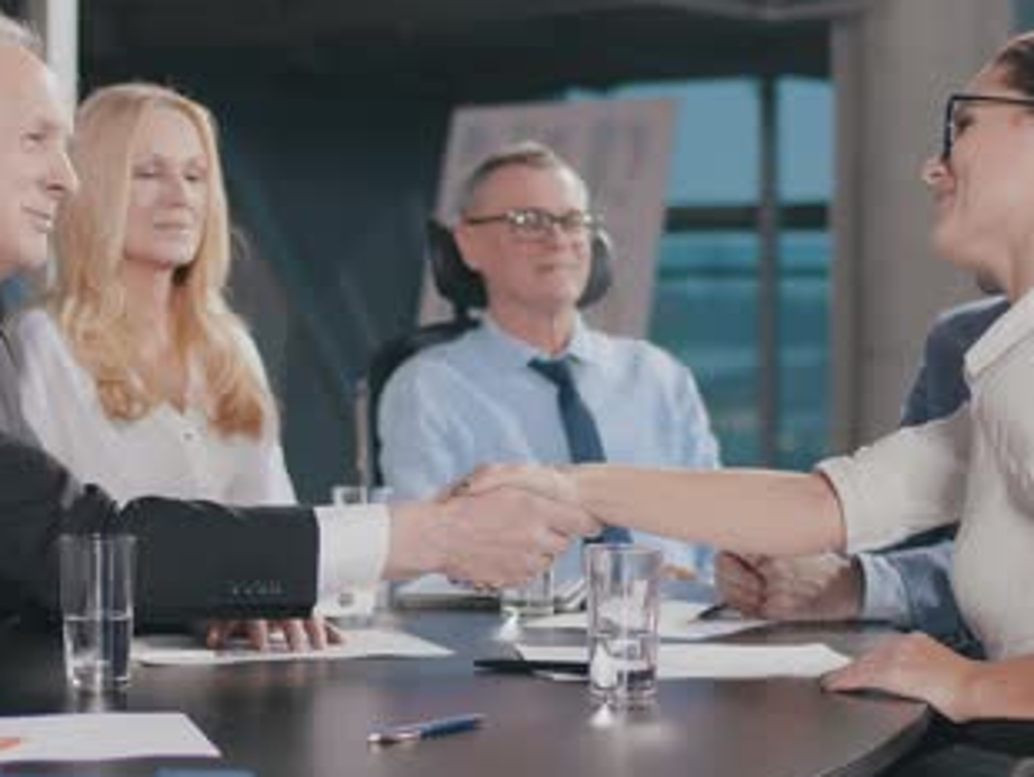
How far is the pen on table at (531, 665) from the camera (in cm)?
221.5
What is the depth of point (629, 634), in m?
2.061
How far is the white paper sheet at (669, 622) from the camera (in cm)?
264.0
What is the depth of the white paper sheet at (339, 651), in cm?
233.3
